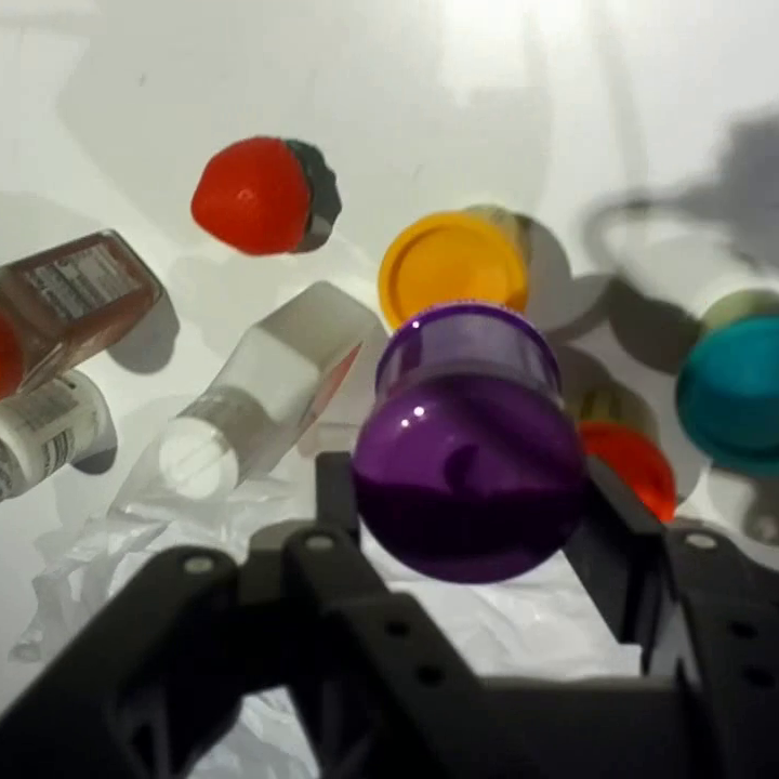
If a sheet were pulled sideways across the picture so it covered the strawberry near 250,207 before the white bottle near 42,428, which side would it come from, right or left?
Right.
To close the gap between the strawberry near 250,207 and the white bottle near 42,428 by moving only the white bottle near 42,428, which way should the arm slide it in the image, right or left?
Right.
Scanning the photo from top to bottom, do you reach the white bottle near 42,428 before the strawberry near 250,207?
No.
